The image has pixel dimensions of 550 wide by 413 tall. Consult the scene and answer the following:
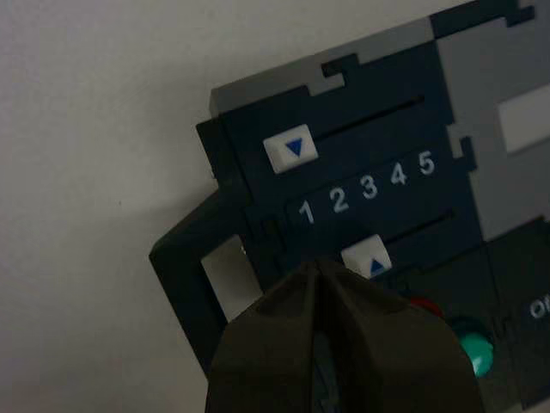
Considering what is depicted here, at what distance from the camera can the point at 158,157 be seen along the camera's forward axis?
226 mm

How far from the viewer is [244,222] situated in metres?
0.155

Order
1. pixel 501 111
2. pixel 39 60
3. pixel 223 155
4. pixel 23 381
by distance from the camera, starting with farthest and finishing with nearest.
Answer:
pixel 23 381, pixel 39 60, pixel 501 111, pixel 223 155

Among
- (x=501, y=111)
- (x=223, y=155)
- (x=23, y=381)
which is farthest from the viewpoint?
(x=23, y=381)

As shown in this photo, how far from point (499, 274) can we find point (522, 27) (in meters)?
0.120

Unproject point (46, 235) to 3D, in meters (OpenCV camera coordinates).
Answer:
(-0.133, 0.017, 0.222)

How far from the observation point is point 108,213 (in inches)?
8.91

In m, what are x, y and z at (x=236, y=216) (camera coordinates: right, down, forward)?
(-0.015, 0.004, 0.154)

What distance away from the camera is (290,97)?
0.495 feet

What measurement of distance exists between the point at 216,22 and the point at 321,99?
0.106m

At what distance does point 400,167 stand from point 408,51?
5.0 centimetres

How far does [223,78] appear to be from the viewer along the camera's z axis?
22.5 centimetres

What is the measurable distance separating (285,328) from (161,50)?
0.190m

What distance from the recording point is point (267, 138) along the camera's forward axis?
15.1 cm

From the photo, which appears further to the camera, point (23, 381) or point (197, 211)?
point (23, 381)

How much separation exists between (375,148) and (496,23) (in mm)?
81

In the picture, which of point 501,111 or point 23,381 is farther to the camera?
point 23,381

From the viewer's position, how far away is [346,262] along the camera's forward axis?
6.31 inches

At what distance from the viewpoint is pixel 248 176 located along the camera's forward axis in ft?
0.500

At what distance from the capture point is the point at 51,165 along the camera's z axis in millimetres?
217

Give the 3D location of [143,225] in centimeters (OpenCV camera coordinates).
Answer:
(-8.0, 1.2, 23.1)

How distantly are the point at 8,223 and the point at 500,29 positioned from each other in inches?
10.84

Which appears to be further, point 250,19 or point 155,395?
point 155,395
